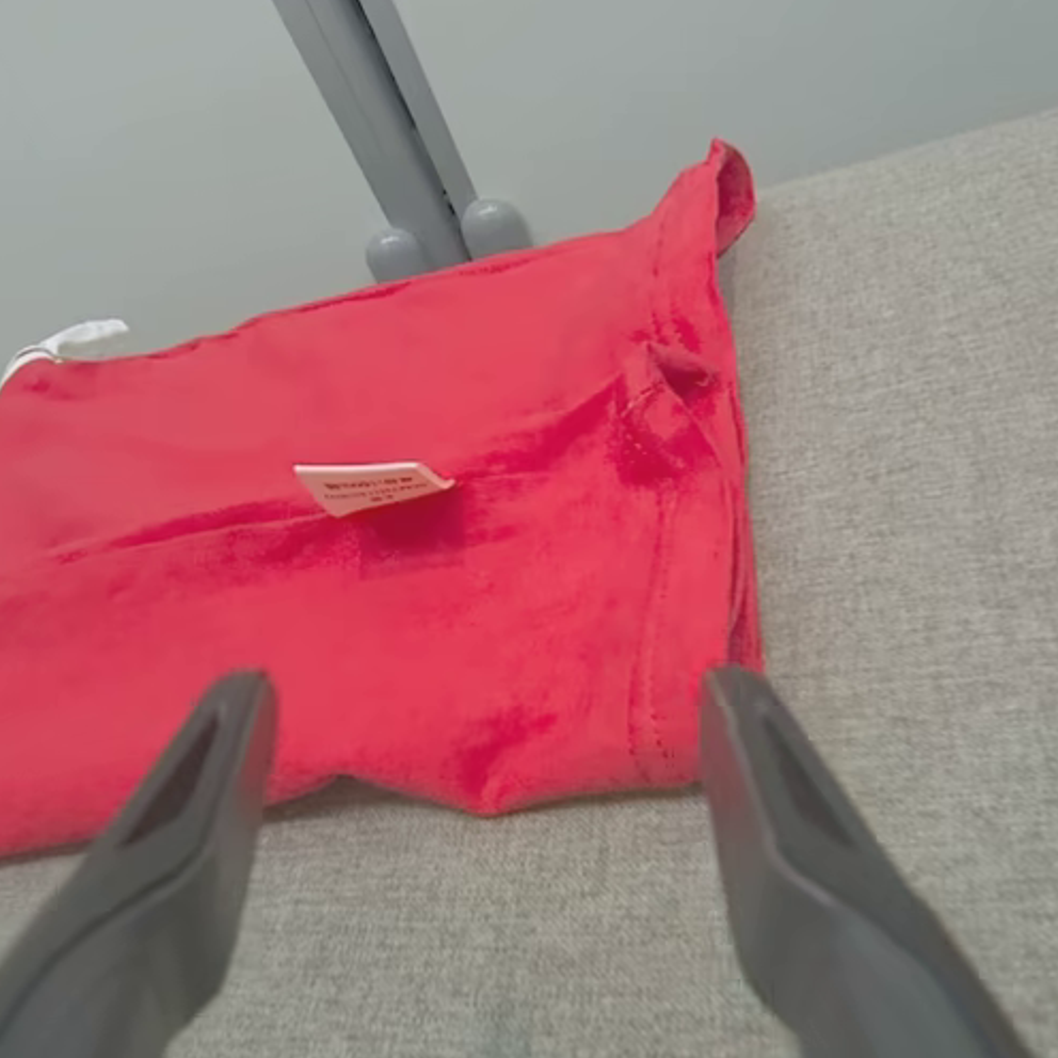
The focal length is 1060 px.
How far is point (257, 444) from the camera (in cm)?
29.7
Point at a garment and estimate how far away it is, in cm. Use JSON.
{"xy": [385, 602], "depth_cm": 22.1}
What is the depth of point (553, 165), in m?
0.638
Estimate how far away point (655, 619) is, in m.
0.187
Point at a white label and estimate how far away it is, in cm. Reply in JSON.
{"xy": [370, 489], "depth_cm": 22.4}
